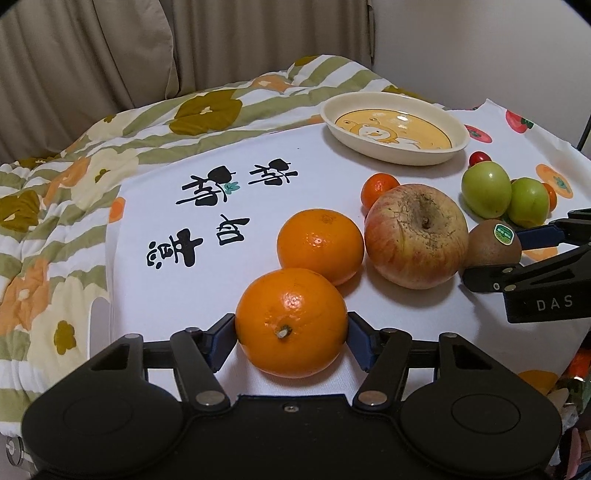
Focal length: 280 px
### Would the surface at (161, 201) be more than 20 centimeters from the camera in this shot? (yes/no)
yes

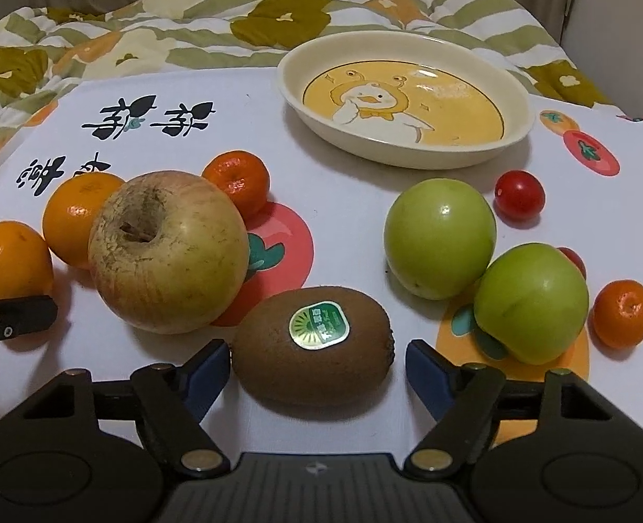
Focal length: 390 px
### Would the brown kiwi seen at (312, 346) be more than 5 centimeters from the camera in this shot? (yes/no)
yes

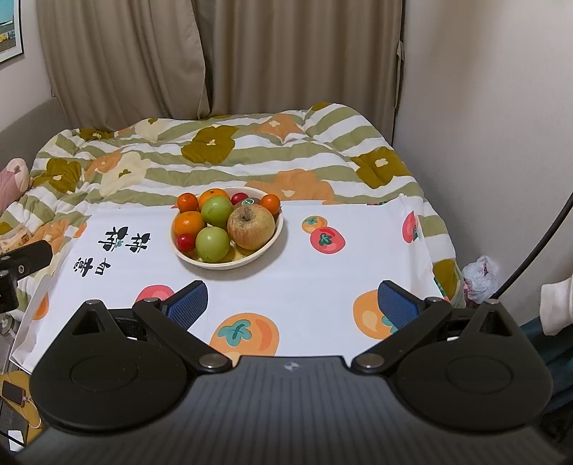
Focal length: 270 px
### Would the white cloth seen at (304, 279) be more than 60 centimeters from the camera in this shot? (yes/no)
no

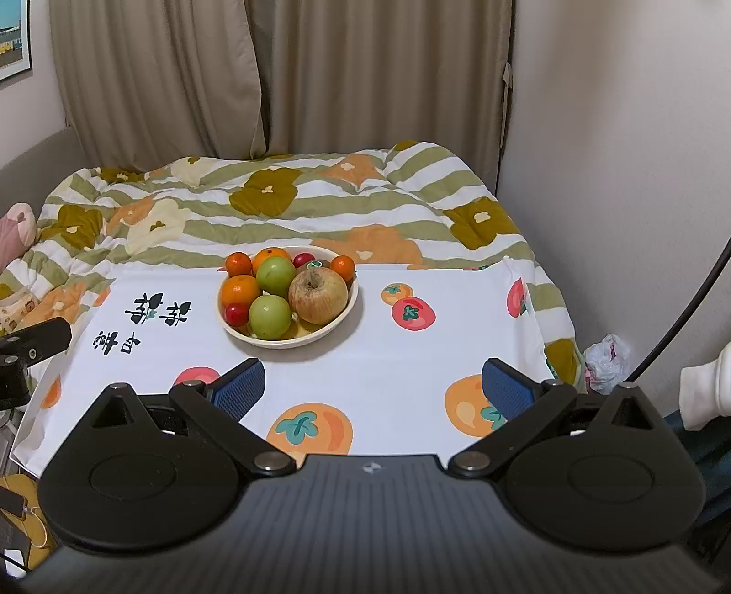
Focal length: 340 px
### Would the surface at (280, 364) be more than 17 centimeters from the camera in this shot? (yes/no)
yes

